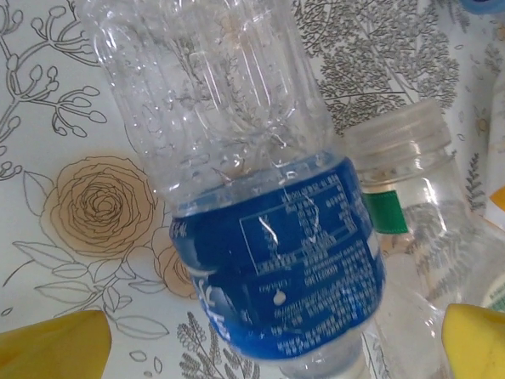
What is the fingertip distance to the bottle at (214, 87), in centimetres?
Approximately 9.8 centimetres.

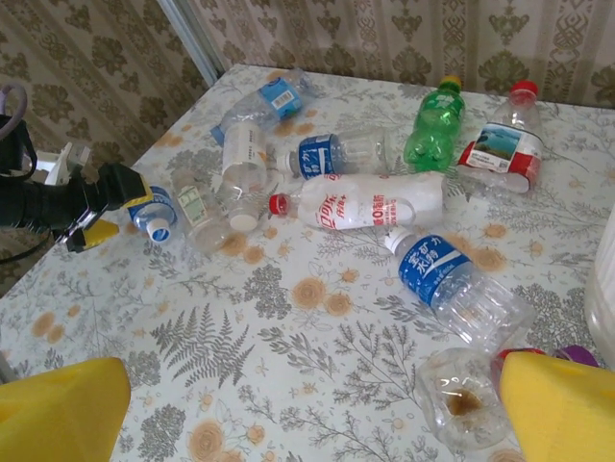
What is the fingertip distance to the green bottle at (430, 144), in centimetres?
Approximately 42.6 centimetres.

